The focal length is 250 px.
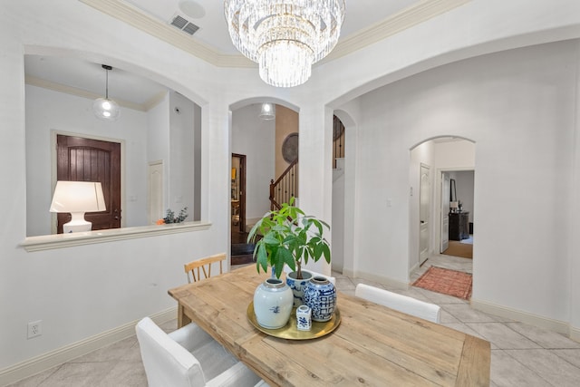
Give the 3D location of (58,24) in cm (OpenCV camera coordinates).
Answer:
(-188, -137, 202)

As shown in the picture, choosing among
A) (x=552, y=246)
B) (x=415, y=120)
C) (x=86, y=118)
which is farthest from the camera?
(x=86, y=118)

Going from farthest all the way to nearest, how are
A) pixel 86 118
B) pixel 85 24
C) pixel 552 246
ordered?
1. pixel 86 118
2. pixel 552 246
3. pixel 85 24

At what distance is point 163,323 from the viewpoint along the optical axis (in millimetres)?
2660

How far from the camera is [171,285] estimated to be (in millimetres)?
2754

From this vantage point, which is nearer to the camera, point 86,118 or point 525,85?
point 525,85

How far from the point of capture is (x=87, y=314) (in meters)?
2.18

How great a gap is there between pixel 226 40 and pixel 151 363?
3.03m

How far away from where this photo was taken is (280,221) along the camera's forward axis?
138 centimetres

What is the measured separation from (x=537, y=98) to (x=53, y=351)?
206 inches

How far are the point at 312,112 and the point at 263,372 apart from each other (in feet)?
9.21

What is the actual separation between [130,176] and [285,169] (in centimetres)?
408

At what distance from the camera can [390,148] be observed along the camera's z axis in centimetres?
384

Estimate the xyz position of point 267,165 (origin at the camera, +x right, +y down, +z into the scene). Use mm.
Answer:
(-688, -870, 7688)

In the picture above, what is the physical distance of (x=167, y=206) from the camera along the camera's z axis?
4.34 metres

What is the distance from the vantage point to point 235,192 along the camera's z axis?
7.42 meters

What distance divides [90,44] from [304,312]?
2.79 m

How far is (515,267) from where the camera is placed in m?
2.86

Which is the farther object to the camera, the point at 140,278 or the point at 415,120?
the point at 415,120

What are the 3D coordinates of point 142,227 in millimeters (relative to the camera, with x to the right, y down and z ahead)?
(-1575, 368, 2654)

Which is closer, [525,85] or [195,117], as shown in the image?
[525,85]

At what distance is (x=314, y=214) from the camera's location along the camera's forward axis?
3143 mm

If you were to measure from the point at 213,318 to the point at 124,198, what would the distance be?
14.5 ft
